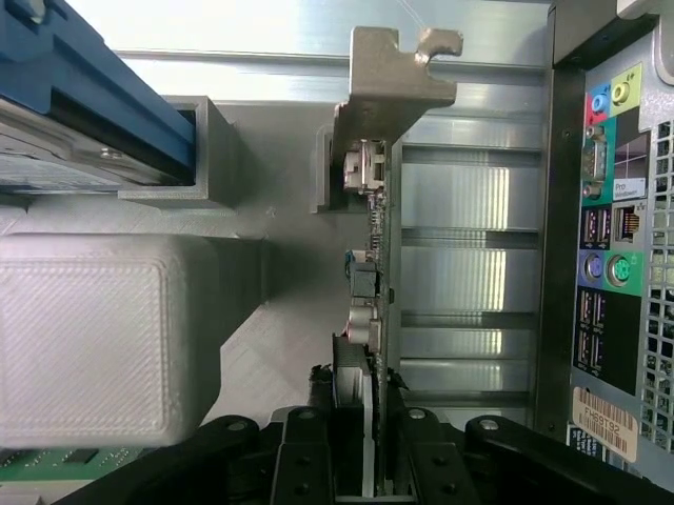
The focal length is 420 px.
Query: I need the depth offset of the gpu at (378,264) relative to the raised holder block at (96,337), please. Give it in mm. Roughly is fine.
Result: 80 mm
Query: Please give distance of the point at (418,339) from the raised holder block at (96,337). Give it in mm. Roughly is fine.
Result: 169 mm
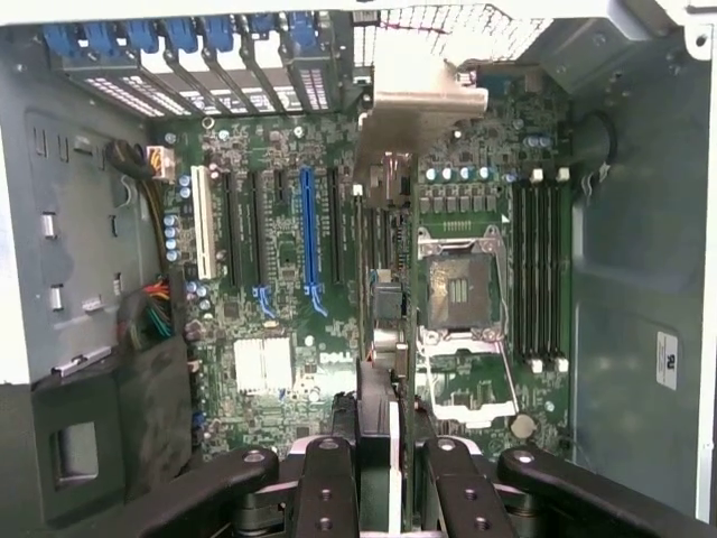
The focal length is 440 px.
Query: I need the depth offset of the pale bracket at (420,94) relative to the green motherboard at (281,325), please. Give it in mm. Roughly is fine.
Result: -261 mm
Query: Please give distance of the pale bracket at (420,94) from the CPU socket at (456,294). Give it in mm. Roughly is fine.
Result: 271 mm
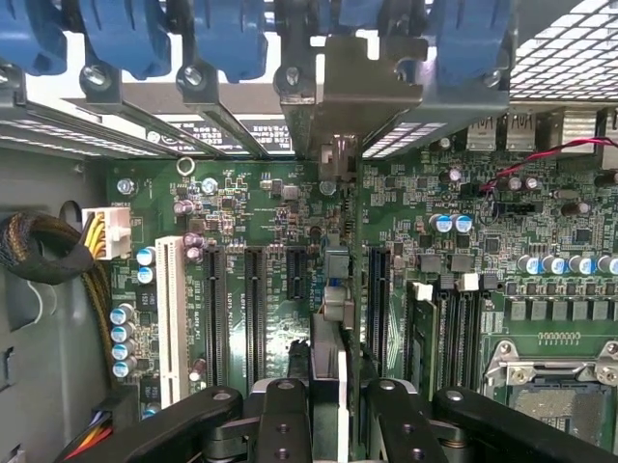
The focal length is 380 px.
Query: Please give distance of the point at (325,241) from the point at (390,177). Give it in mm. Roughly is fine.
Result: 45 mm
